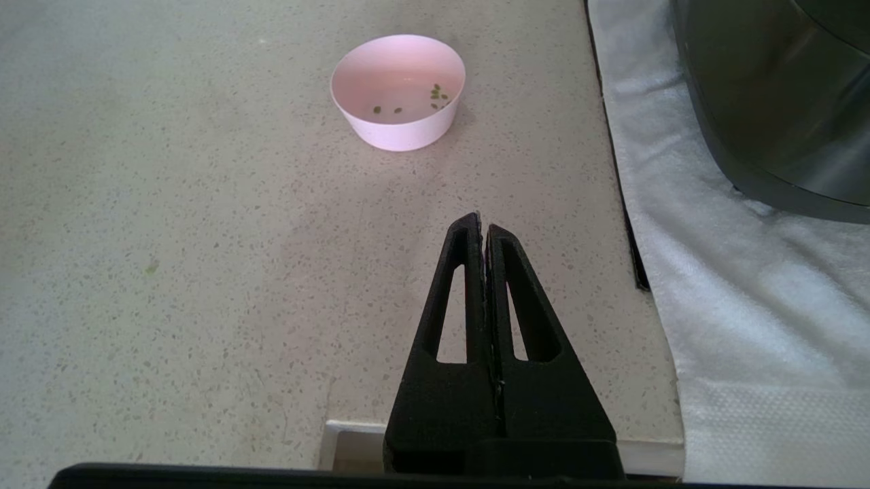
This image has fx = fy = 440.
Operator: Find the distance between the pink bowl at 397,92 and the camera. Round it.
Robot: The depth is 45 centimeters.
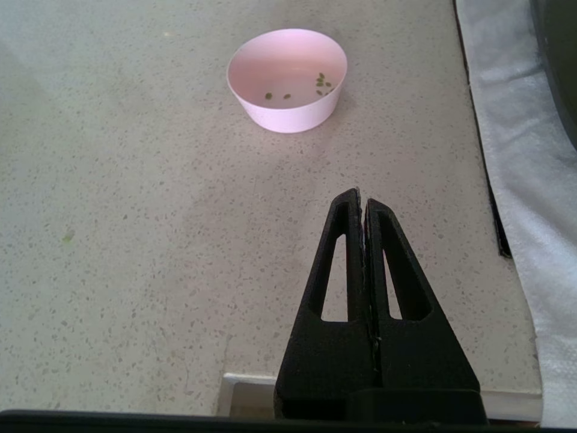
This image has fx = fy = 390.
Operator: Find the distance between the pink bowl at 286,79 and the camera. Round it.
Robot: The depth is 45 centimeters.
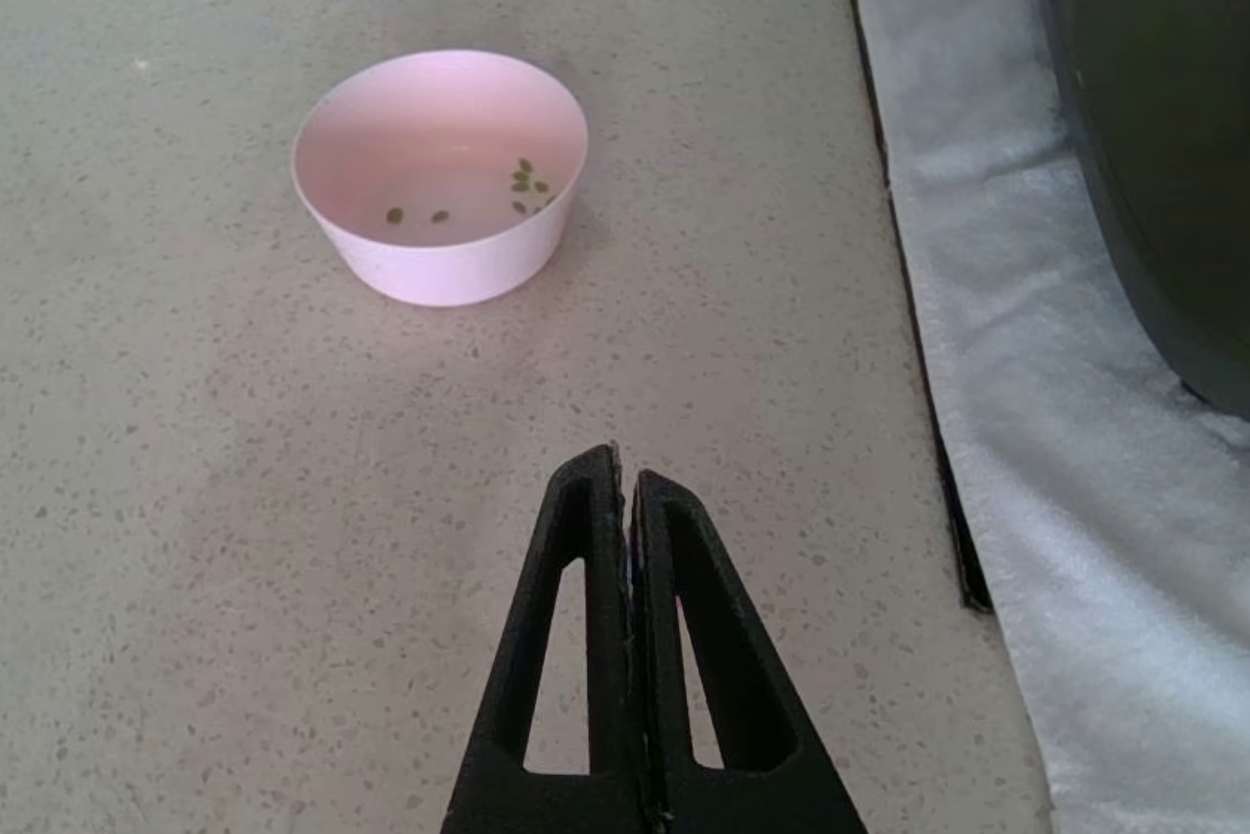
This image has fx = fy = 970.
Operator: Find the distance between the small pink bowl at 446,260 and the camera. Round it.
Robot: The depth is 38 centimeters.
